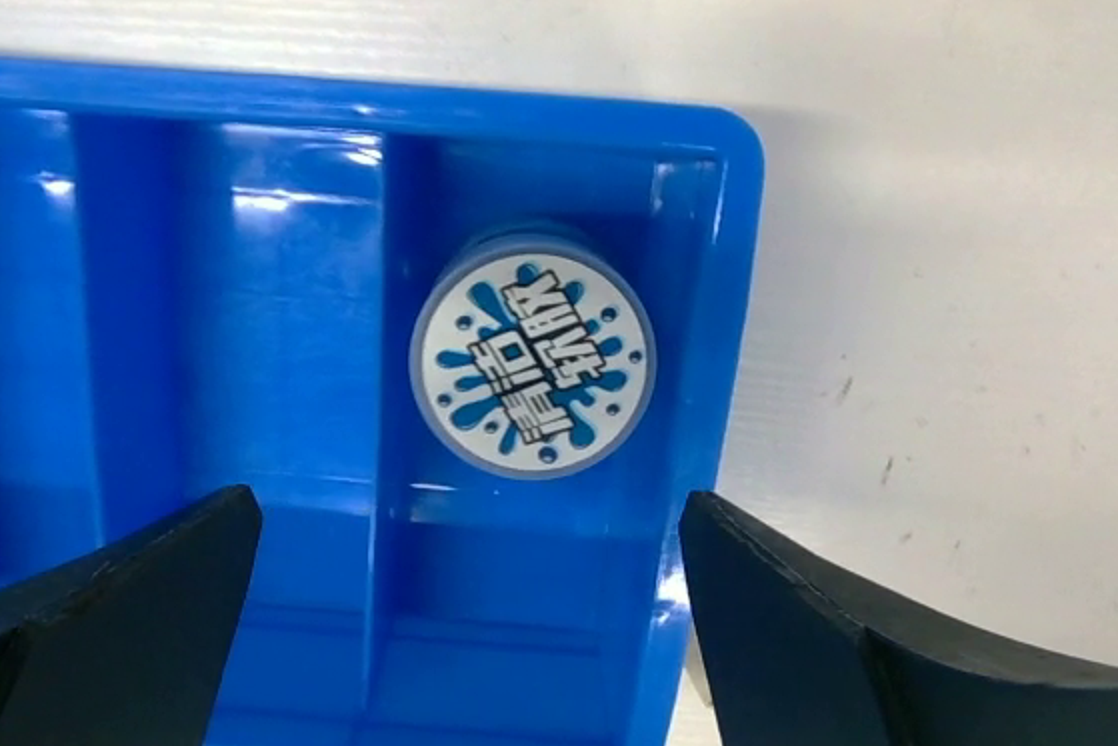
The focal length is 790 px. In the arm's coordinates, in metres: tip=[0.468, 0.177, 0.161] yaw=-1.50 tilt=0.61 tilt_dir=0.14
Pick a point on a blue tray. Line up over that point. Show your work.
Blue tray: pixel (133, 291)
Going straight down, the gripper lands at: (488, 420)
Error right in the picture ≈ -0.111 m
Error up in the picture ≈ 0.030 m
Picture right, in the arm's axes = (cos(yaw), sin(yaw)) = (cos(-1.50), sin(-1.50)) = (0.071, -0.997)
Picture up, in the arm's axes = (-sin(yaw), cos(yaw)) = (0.997, 0.071)
Move = error right · picture right + error up · picture up = -0.111 · (0.071, -0.997) + 0.030 · (0.997, 0.071) = (0.022, 0.113) m
New position = tip + move = (0.468, 0.177) + (0.022, 0.113) = (0.490, 0.290) m
Length of the move = √(0.022² + 0.113²) = 0.115 m
Lined up before the move (within 0.02 m)? 0.115 ≥ 0.02, so no
